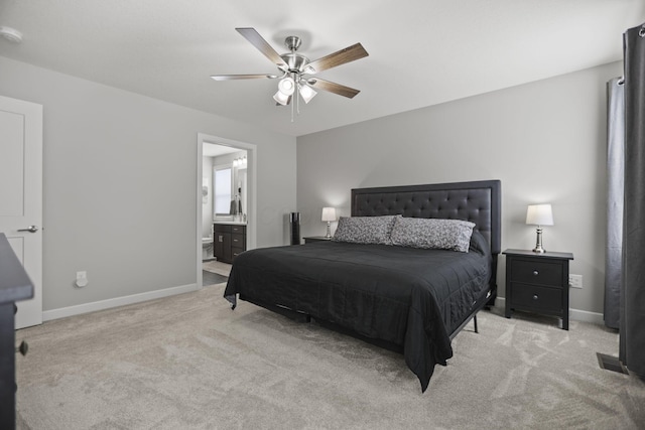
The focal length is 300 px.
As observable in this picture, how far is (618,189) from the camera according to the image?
2709mm

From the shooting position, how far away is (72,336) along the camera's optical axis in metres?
2.62

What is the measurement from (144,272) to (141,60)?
2378 mm

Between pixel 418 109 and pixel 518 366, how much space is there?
3.18 m

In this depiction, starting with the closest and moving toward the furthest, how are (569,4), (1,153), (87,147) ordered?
(569,4) → (1,153) → (87,147)

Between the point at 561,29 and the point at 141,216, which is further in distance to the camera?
the point at 141,216

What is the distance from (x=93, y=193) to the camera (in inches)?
131

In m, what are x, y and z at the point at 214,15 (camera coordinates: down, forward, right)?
(-1.43, 2.18, -0.78)

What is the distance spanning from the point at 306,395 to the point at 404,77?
2994 mm

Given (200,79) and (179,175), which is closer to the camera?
(200,79)

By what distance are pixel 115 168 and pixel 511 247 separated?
457 cm

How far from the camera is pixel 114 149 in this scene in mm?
3457

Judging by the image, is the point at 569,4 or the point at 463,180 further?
the point at 463,180

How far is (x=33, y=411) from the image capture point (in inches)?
65.4

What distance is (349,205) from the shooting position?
195 inches

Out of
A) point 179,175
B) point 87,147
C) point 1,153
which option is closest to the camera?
point 1,153

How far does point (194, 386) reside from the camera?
1900 millimetres

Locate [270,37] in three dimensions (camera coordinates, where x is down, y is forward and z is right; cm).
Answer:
(-144, 247, -42)

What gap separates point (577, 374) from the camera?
2.04 metres

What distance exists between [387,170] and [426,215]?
93cm

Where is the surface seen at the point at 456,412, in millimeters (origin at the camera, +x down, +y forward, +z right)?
(1081, 1665, 731)

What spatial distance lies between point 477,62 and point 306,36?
163 cm

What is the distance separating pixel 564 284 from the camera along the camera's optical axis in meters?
2.80
